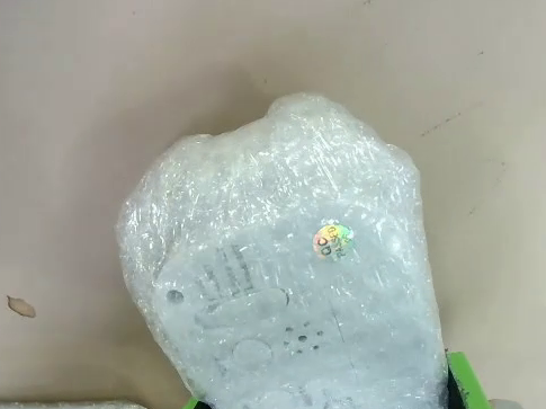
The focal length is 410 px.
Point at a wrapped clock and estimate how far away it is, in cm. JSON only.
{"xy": [286, 309], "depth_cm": 9.9}
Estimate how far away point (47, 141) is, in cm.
12.7
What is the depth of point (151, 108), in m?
0.127
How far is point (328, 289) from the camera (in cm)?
9.7
